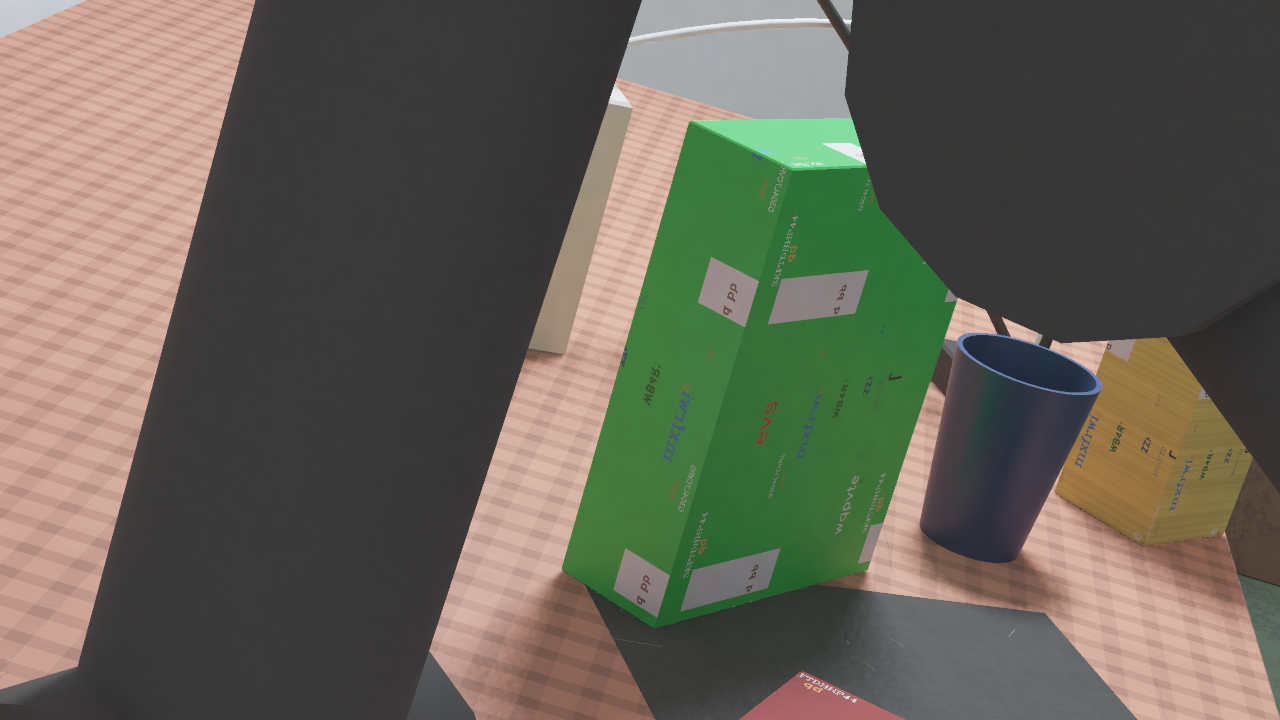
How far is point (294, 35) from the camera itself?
1.330 ft

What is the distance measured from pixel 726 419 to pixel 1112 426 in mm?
377

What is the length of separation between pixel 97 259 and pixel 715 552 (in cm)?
42.3

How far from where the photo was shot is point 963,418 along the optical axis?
46.91 inches

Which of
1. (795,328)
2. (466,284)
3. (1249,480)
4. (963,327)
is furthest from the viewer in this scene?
(1249,480)

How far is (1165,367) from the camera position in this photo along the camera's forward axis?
4.199 feet

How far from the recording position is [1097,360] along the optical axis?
63.56 inches

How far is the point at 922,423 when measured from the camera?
1.390m

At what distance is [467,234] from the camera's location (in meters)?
0.411

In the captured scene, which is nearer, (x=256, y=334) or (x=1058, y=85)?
(x=1058, y=85)

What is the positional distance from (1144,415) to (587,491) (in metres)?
0.386

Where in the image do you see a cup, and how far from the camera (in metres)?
(1002, 443), 1.182 metres

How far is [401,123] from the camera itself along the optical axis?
400 millimetres

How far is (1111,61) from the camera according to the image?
14.04 inches

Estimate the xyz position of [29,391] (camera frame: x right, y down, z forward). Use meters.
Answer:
(-0.281, 0.014, 1.089)

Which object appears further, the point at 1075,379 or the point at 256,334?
the point at 1075,379

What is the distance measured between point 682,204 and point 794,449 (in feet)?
0.426

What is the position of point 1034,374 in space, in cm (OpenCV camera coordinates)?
(20.6, 0.8, 123.8)
